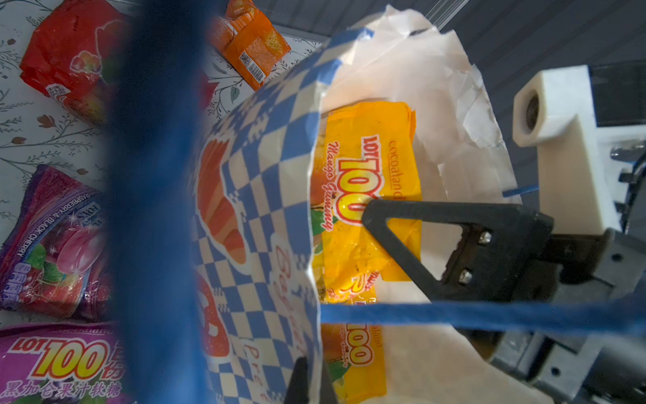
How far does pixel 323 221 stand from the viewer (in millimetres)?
174

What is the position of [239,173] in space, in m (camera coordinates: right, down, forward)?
(-0.032, -0.010, 0.103)

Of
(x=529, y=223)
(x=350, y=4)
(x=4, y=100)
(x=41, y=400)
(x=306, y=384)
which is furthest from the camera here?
(x=350, y=4)

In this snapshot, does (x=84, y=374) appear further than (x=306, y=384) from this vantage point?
Yes

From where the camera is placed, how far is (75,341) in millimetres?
211

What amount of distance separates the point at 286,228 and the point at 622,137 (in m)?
0.158

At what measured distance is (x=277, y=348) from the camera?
10.3cm

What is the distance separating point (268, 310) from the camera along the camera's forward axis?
0.338 feet

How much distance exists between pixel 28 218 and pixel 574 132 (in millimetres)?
420

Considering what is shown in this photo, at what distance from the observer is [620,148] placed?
0.134m

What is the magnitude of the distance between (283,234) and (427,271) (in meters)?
0.100

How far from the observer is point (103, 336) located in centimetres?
22.3

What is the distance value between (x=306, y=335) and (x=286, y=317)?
0.038 feet

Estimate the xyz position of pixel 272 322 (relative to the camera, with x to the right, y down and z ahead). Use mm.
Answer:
(-20, 44, 103)

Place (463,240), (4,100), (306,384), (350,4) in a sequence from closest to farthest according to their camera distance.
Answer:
(306,384), (463,240), (4,100), (350,4)

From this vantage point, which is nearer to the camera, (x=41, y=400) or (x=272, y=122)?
(x=272, y=122)

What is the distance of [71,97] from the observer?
0.970ft

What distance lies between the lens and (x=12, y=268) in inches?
8.97

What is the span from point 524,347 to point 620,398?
0.062m

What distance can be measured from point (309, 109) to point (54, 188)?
0.323m

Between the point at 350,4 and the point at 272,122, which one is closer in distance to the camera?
the point at 272,122

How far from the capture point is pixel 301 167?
0.268 feet

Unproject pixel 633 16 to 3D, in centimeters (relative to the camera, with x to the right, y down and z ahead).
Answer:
(51.3, -28.6, 49.7)
